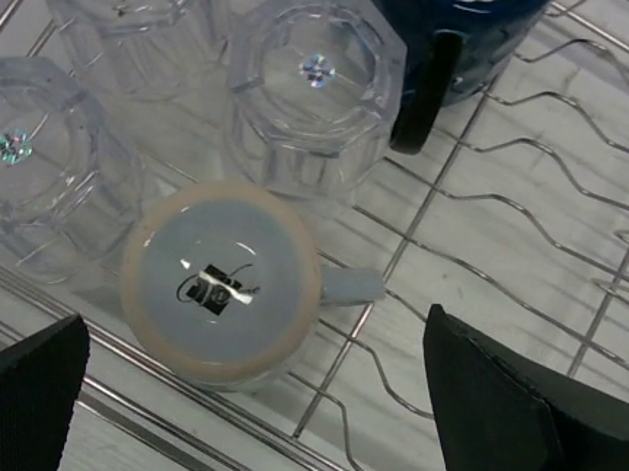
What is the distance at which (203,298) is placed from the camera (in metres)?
0.180

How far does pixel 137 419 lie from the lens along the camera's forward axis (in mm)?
283

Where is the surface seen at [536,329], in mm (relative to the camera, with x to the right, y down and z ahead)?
(123, 53, 319)

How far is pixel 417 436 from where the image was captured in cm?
29.9

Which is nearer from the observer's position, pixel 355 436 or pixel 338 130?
pixel 338 130

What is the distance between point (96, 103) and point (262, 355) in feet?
0.357

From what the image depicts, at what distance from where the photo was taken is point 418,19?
23.1 cm

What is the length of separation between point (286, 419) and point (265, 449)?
19mm

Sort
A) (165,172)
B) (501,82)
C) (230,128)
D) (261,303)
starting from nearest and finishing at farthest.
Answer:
(261,303), (230,128), (165,172), (501,82)

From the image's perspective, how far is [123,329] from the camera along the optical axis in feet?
0.963

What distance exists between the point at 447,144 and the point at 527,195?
55 mm

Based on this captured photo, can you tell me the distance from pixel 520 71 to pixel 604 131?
61 millimetres

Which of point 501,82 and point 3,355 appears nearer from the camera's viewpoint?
point 3,355

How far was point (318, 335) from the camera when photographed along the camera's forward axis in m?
0.303

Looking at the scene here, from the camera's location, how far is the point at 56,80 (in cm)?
20.3

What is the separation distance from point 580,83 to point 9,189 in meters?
0.318

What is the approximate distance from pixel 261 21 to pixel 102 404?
201 mm

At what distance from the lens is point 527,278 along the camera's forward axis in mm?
324

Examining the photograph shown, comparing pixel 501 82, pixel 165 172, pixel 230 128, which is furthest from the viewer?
pixel 501 82

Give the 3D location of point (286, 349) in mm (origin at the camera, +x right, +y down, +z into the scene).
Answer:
(-9, 37, 183)

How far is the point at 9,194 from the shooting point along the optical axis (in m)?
0.192

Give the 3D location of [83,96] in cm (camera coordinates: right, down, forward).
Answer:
(-8.3, -5.0, 20.3)

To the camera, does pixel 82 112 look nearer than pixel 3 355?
No
